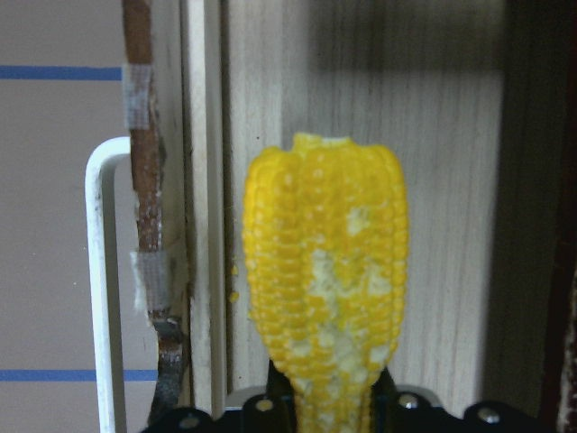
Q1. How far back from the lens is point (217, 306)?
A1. Along the camera's viewing axis, point (217, 306) is 19.0 centimeters out.

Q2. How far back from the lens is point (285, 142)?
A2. Along the camera's viewing axis, point (285, 142) is 20.3 centimeters out.

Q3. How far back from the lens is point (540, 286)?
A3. Along the camera's viewing axis, point (540, 286) is 21.7 centimeters out.

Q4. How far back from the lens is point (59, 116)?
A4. Along the camera's viewing axis, point (59, 116) is 31.3 centimeters out.

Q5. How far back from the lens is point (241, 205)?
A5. Along the camera's viewing axis, point (241, 205) is 20.8 centimeters out.

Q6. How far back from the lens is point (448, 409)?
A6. Along the camera's viewing axis, point (448, 409) is 12.5 centimeters out.

